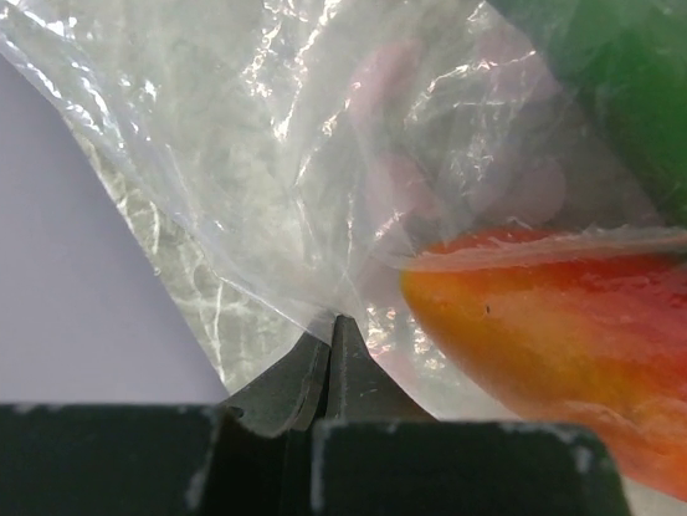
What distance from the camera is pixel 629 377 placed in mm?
110

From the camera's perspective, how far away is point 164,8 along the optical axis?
0.501 feet

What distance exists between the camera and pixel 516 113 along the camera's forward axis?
0.445ft

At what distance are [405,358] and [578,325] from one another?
0.094m

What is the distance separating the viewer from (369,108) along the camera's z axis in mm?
148

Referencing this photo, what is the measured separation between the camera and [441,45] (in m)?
0.132

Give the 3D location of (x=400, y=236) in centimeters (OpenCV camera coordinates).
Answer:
(2.0, -0.7, 16.6)

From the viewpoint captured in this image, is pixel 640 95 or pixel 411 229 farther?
pixel 411 229

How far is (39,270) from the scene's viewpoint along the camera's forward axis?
225 mm

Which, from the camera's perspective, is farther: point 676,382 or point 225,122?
point 225,122

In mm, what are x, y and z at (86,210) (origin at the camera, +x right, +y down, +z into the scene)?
(-121, -22, 232)

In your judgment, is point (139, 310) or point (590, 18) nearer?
point (590, 18)

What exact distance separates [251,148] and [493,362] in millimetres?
107

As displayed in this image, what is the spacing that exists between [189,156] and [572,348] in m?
0.144

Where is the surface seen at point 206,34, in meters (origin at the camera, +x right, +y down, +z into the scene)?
(-0.042, -0.069, 0.152)

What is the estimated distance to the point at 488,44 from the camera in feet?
0.424

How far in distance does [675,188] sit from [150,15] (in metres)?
0.163

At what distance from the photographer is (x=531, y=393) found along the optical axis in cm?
12.4

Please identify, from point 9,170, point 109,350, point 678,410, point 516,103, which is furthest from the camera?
point 109,350

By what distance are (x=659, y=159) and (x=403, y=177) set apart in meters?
0.071

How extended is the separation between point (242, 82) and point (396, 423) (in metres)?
0.147

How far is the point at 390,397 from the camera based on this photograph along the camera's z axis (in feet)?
0.275

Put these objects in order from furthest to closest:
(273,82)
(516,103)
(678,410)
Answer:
(273,82), (516,103), (678,410)
